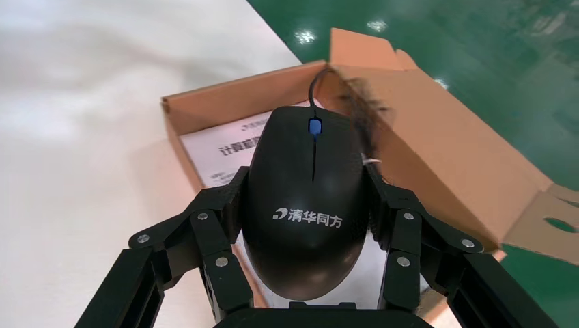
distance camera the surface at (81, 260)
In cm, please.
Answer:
Around 20.7 centimeters.
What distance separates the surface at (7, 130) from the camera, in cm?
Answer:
Its depth is about 25.0 centimeters.
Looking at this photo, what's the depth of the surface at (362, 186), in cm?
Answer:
The camera is 14.2 centimeters from the surface at (362, 186).
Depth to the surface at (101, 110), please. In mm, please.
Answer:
Approximately 288 millimeters.
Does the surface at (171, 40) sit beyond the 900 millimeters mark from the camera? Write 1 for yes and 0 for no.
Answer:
0
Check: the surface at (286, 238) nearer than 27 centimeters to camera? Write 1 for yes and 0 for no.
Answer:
1
